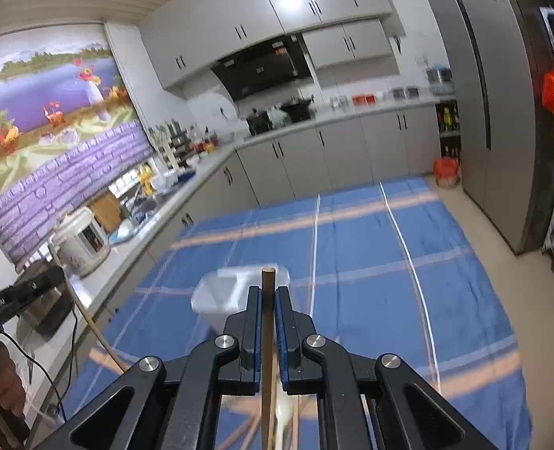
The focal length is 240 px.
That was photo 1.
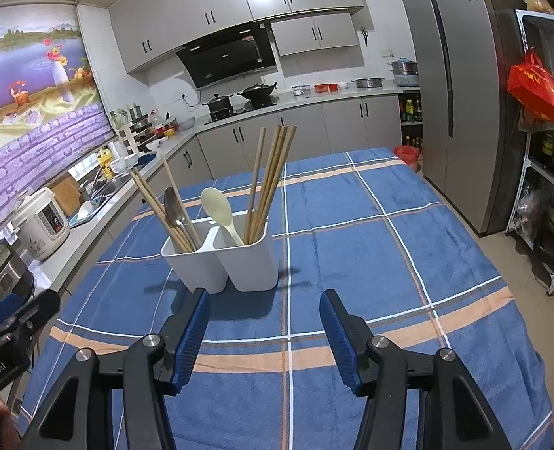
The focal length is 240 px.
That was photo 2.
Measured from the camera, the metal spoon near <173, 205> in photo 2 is 0.3 metres away.
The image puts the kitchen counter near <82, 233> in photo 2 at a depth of 0.8 metres.
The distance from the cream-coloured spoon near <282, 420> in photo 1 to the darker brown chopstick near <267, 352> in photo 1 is 0.2 metres.
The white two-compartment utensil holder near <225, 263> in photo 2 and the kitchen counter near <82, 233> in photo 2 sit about 0.9 metres from each other.
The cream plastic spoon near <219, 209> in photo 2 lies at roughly 0.3 metres from the camera.
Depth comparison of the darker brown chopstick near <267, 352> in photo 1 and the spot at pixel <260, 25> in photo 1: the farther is the spot at pixel <260, 25> in photo 1.
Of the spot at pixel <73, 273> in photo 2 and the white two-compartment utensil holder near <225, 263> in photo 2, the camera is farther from the spot at pixel <73, 273> in photo 2.
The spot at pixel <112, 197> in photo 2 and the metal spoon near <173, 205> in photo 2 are 1.0 metres apart.
